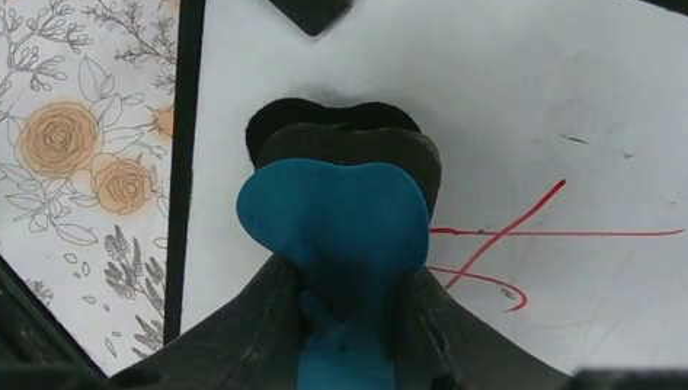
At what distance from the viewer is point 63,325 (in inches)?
11.03

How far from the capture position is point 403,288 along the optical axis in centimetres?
11.9

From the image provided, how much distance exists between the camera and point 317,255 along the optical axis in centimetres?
12.3

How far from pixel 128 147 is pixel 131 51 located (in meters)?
0.052

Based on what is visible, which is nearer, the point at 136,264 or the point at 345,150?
the point at 345,150

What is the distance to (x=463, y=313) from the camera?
0.102 meters

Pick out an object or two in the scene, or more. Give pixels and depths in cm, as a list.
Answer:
- blue eraser (332, 224): 11.9 cm

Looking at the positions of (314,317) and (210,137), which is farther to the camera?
(210,137)

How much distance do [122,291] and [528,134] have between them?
0.213 metres

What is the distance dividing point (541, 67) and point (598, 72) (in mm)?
11

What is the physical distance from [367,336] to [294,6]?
0.069m

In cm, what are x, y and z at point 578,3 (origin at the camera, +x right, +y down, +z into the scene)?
(4.3, -3.5, 11.4)

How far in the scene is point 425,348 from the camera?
3.56 inches

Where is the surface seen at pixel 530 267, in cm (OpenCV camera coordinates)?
(4.5, 1.7, 15.1)

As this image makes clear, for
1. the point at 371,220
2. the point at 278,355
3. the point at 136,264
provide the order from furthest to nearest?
the point at 136,264, the point at 371,220, the point at 278,355

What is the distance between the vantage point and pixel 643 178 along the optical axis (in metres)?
0.129

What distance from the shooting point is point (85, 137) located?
304mm

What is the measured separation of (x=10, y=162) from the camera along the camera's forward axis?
11.84 inches
